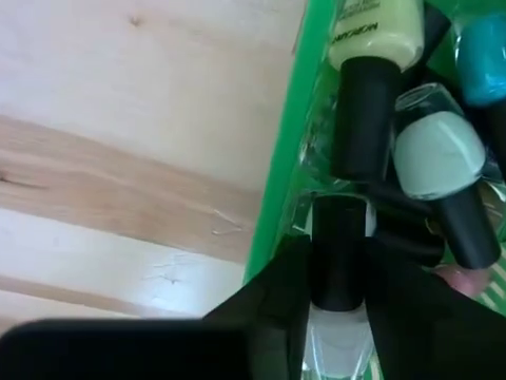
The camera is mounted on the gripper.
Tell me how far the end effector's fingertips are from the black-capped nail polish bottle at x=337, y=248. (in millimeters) 17
